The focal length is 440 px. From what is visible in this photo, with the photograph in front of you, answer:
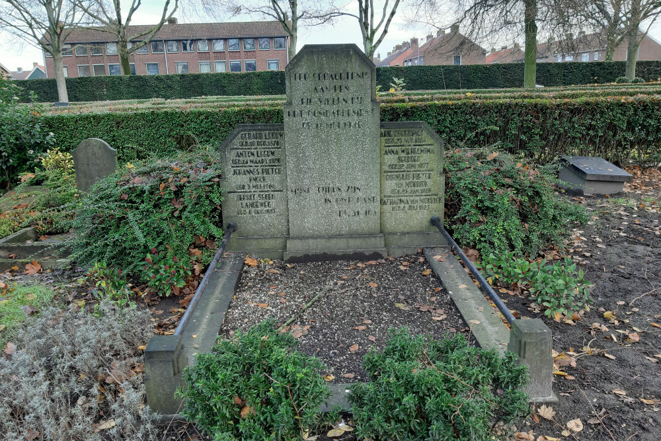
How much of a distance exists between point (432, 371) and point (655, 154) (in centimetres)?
995

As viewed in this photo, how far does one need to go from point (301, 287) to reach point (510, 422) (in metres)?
2.60

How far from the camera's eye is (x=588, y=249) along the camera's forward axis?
557 cm

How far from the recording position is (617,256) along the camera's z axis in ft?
17.4

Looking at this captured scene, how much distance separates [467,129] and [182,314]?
6946 mm

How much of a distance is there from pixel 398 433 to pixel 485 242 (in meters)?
3.29

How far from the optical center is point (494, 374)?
7.89ft

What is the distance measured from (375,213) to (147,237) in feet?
8.39

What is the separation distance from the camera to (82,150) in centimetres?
674

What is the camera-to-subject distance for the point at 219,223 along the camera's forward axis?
17.4 ft

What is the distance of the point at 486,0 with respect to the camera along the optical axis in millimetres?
20188

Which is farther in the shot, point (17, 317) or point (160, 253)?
point (160, 253)

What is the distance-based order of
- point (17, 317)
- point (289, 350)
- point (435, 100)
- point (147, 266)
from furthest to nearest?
1. point (435, 100)
2. point (147, 266)
3. point (17, 317)
4. point (289, 350)

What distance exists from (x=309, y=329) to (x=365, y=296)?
77 cm

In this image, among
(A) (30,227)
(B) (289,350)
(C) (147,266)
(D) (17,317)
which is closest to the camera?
(B) (289,350)

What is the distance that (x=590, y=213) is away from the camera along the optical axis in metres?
6.84

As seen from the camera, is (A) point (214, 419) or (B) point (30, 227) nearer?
(A) point (214, 419)

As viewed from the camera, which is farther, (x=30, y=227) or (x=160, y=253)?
(x=30, y=227)

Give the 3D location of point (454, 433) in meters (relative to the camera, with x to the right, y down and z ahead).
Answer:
(0.60, 1.03, 2.14)

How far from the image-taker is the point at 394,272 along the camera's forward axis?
4.81 meters

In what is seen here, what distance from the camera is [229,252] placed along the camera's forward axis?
5215 millimetres

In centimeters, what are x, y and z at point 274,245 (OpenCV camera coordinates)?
(-66, 30, 524)

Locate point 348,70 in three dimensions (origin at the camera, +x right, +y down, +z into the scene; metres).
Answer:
(0.20, -1.63, 4.80)
